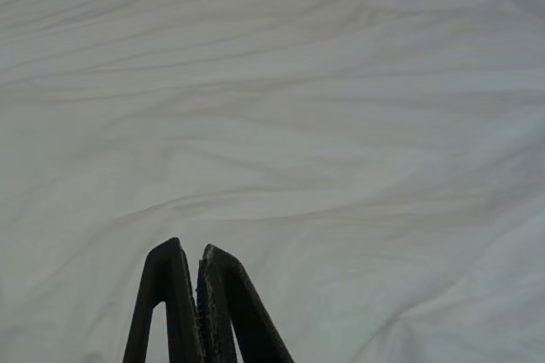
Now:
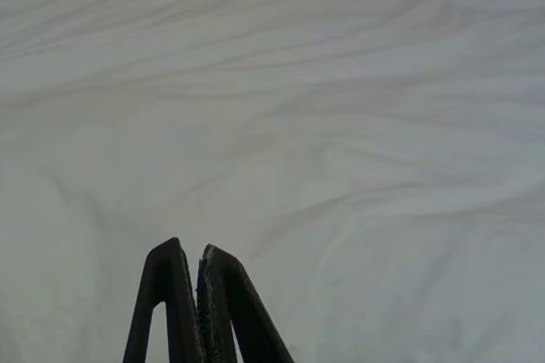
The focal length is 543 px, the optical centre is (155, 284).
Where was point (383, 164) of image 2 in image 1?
[230, 167]
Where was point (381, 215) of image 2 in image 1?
[211, 219]
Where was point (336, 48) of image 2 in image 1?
[225, 48]
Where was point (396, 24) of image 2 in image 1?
[298, 24]
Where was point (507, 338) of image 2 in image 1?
[306, 346]
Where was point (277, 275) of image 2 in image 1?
[89, 281]
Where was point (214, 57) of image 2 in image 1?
[97, 58]
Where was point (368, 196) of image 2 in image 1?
[203, 200]
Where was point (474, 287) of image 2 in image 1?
[283, 294]
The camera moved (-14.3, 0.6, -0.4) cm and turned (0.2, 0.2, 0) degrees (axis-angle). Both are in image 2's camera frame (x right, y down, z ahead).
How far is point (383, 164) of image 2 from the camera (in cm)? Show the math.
Match in image 1: (230, 167)
Lens distortion: small
Corrected for the turn = (230, 167) rotated by (-0.2, -0.2, 0) degrees = (228, 169)
Disparity in x = 228 - 383 = -155 px
Pixels from centre = 228 - 155 = 73 px
Depth = (focal length × move right - pixels from centre × move ahead) / disparity = (543 × (-14.3) - 73 × (-0.4)) / (-155) = (-7764.9 - (-29.2)) / (-155) = -7735.7 / (-155) = 49.9 cm
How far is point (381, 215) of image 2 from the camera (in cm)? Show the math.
Match in image 1: (211, 219)
Lens distortion: small
Corrected for the turn = (211, 219) rotated by (-0.2, -0.2, 0) degrees = (209, 221)
Disparity in x = 209 - 381 = -172 px
Pixels from centre = 209 - 155 = 54 px
Depth = (focal length × move right - pixels from centre × move ahead) / disparity = (543 × (-14.3) - 54 × (-0.4)) / (-172) = (-7764.9 - (-21.6)) / (-172) = -7743.3 / (-172) = 45.0 cm
